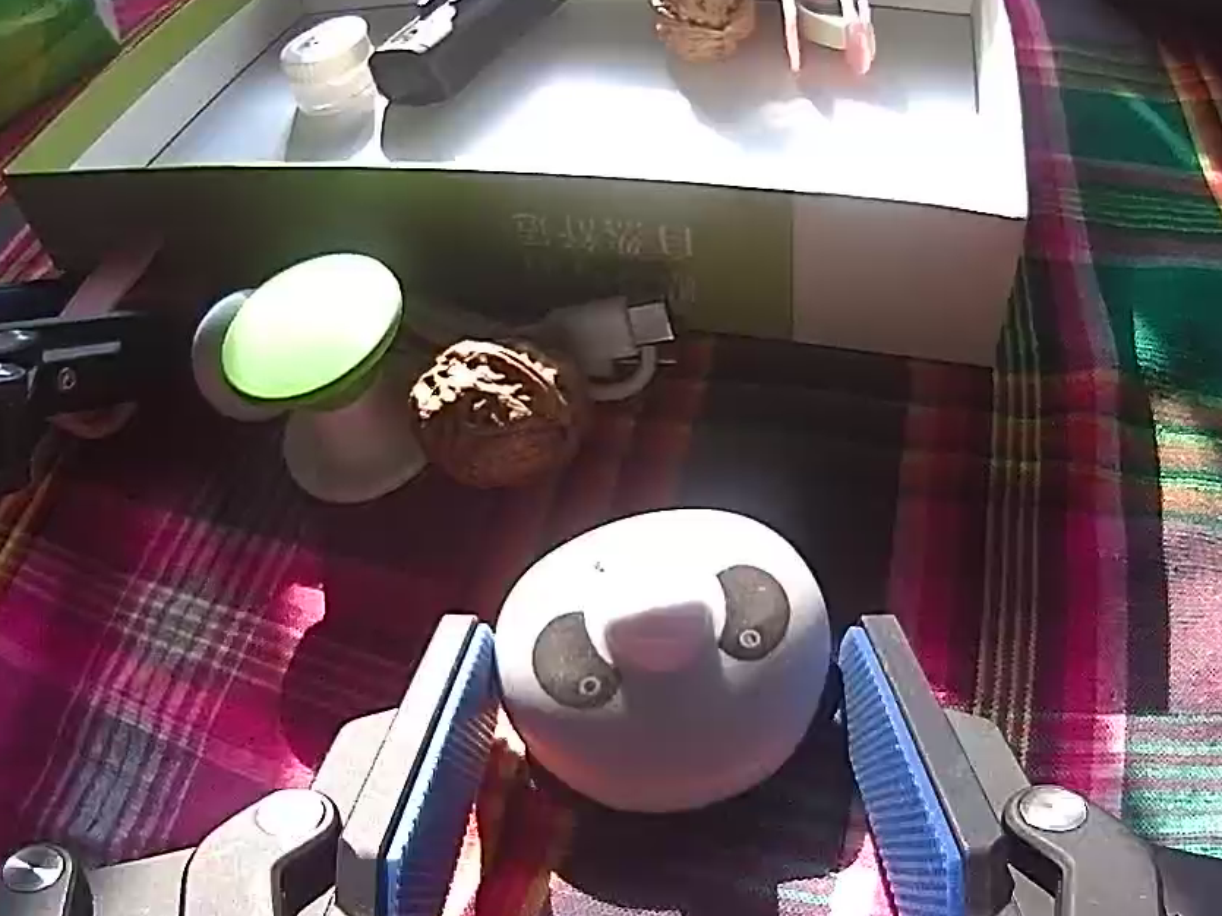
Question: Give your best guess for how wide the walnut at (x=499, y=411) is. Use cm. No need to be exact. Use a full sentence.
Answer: The real width of the walnut at (x=499, y=411) is roughly 3 cm.

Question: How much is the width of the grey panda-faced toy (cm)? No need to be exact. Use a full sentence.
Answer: To fit around the grey panda-faced toy, the fingers should spread 4 cm.

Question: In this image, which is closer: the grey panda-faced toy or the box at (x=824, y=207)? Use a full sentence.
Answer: Of the box at (x=824, y=207) and the grey panda-faced toy, the one nearer the lens is the grey panda-faced toy.

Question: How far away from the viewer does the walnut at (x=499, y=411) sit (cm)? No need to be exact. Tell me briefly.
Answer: The walnut at (x=499, y=411) sits 14 cm from the camera.

